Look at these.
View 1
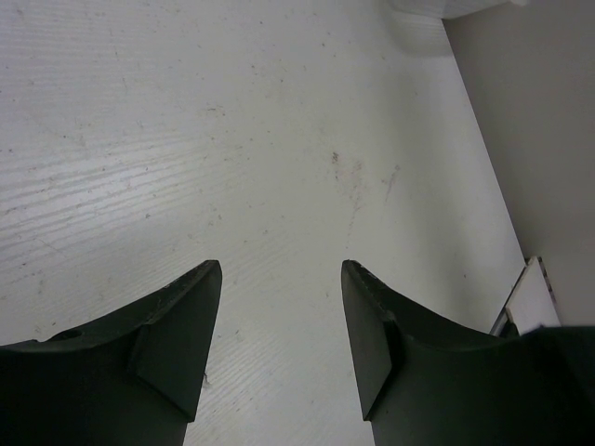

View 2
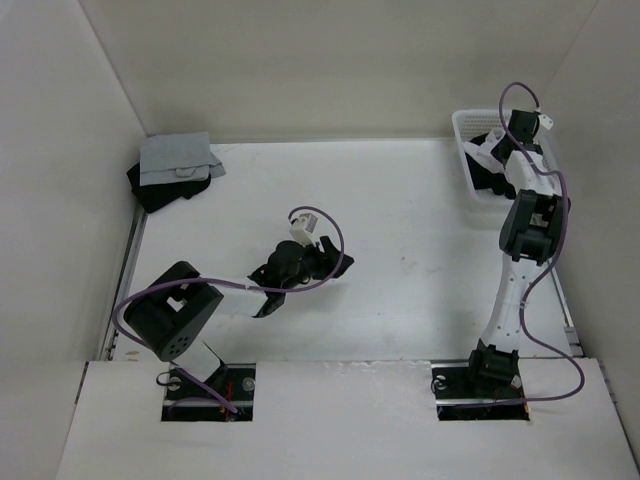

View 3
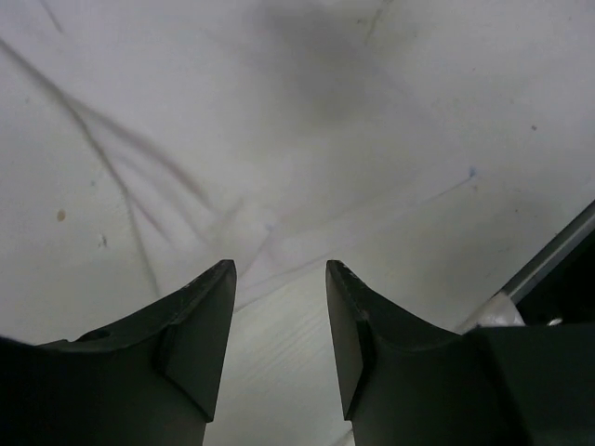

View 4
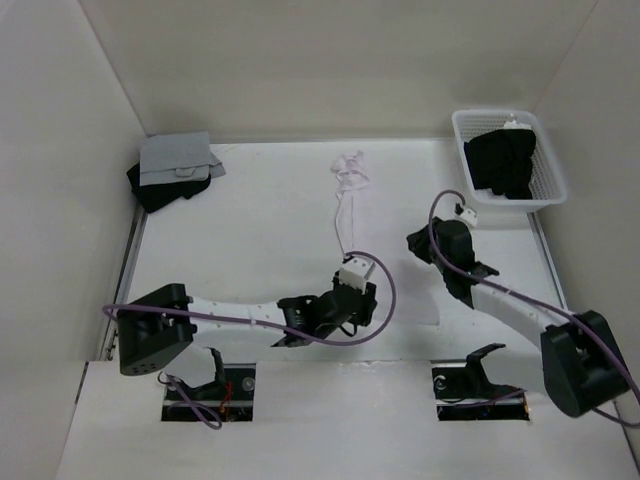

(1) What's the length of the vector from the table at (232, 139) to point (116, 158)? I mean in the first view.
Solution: 7.7 cm
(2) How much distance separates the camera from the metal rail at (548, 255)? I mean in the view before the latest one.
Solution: 29.5 cm
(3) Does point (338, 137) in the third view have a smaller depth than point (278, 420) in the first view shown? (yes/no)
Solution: no
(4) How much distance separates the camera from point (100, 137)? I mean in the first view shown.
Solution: 18.4 cm
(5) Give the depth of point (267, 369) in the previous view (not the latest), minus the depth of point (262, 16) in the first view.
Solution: -5.7 cm
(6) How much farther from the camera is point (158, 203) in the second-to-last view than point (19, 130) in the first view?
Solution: 6.0 cm
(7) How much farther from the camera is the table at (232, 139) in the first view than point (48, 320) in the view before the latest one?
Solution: 4.3 cm
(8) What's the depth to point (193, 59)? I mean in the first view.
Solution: 23.1 cm
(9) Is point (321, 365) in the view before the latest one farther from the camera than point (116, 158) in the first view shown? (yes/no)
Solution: yes
